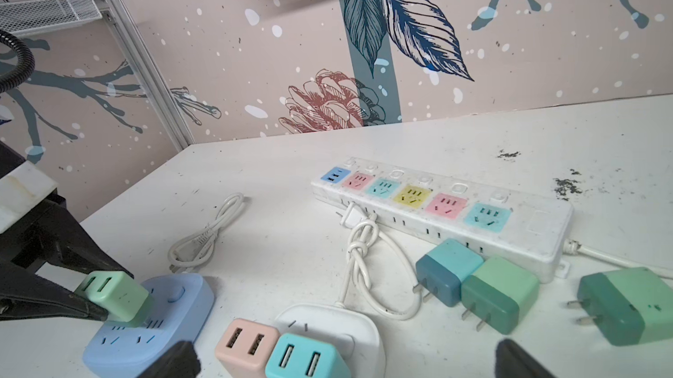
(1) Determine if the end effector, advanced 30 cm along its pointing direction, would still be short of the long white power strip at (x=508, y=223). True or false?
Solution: False
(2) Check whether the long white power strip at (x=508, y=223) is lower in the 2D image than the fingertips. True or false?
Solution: False.
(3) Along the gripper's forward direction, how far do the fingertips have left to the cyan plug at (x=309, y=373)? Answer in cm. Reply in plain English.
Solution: Ignoring sideways offset, the cyan plug at (x=309, y=373) is ahead of the fingertips along the gripper's pointing direction by 4.2 cm.
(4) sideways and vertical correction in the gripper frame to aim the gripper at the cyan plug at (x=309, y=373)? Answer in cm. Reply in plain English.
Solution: The in-plane displacement from the gripper axis to the cyan plug at (x=309, y=373) amounts to 1.8 cm left and 7.6 cm down.
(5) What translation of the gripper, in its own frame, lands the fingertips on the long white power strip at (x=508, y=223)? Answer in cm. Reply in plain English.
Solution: The TCP reaches the long white power strip at (x=508, y=223) after a tool-frame translation of 15.3 cm right, 6.9 cm down and 16.8 cm forward.
